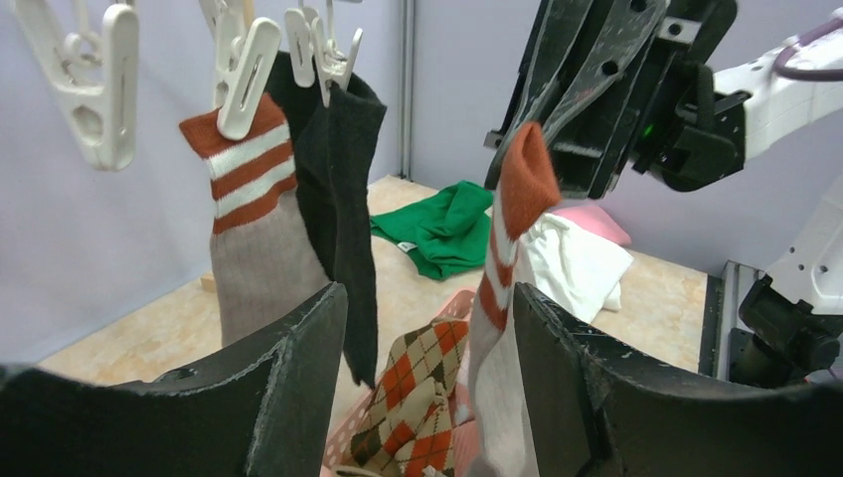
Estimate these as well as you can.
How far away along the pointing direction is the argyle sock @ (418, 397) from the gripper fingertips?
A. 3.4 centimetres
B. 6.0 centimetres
B
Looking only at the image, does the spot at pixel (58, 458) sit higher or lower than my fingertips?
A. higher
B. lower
B
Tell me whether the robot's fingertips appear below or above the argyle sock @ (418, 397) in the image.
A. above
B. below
A
